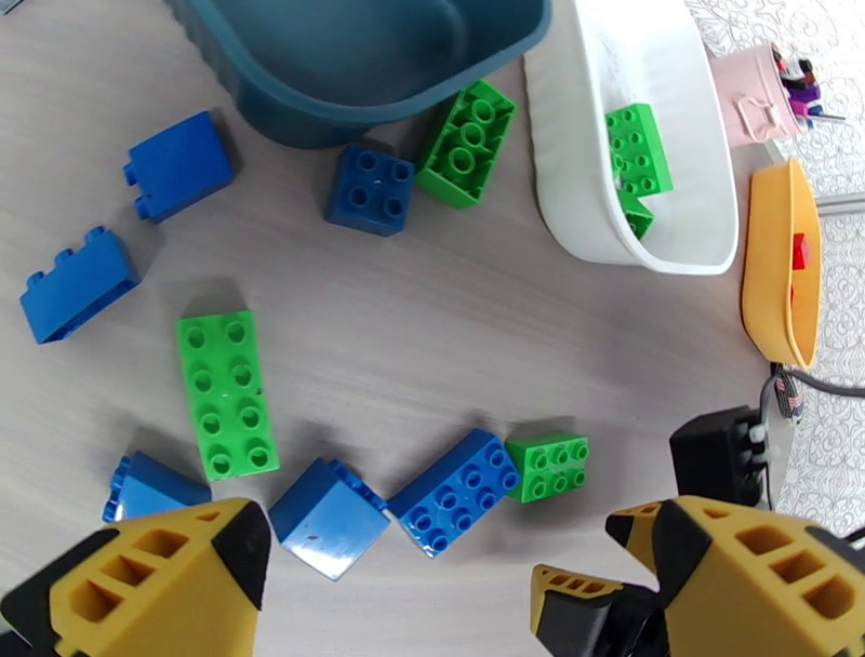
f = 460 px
Which side of the image would the smooth dark teal plastic tub at (317,71) move toward on its way to the white container at (608,55), the left or the right?
right
Identify the direction, left or right, in which the green studded plastic brick at (217,343) must move to be horizontally centred in the picture.
right
The smooth dark teal plastic tub at (317,71) stays put; to reach it, must the white container at (608,55) move farther from the camera or closer to it?
closer
Would a 4.6 centimeters forward shift leave the gripper's fingertips beyond the green studded plastic brick at (217,343)?
No
